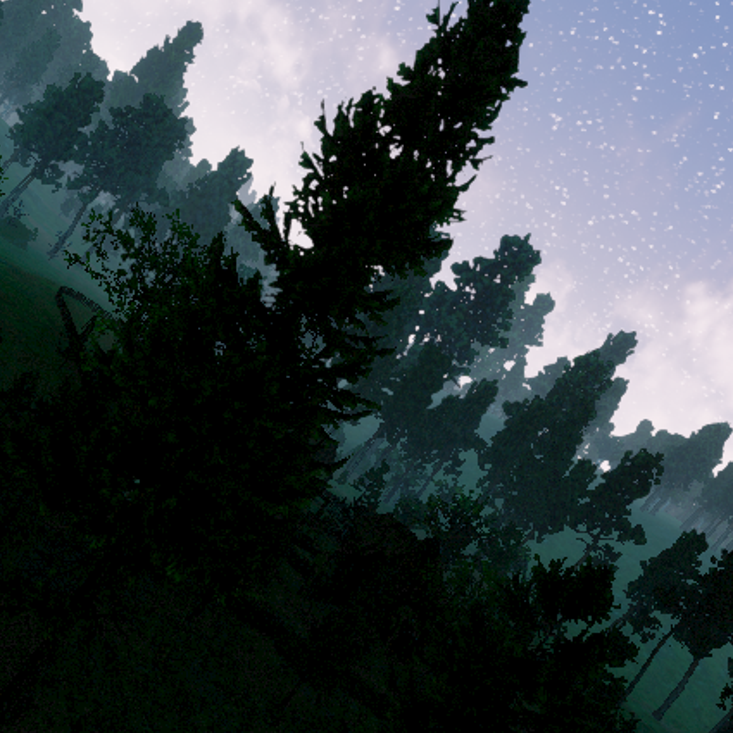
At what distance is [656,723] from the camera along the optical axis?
71.8m

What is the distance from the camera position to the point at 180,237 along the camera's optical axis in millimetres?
47421

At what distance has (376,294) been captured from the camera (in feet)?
47.5

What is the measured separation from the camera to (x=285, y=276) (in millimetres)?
13771

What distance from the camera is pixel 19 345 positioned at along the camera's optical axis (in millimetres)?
43162

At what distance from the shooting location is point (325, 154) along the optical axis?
640 inches

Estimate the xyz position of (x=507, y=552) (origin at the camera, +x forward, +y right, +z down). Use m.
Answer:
(74.11, 18.78, 25.64)

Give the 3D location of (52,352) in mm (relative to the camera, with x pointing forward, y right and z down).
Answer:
(47086, -27936, -1059)

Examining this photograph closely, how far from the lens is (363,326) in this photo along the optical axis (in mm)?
14045

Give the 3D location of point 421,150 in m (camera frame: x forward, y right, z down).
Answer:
(14.86, 1.27, -5.30)

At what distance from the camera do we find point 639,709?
238 ft

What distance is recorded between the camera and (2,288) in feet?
178
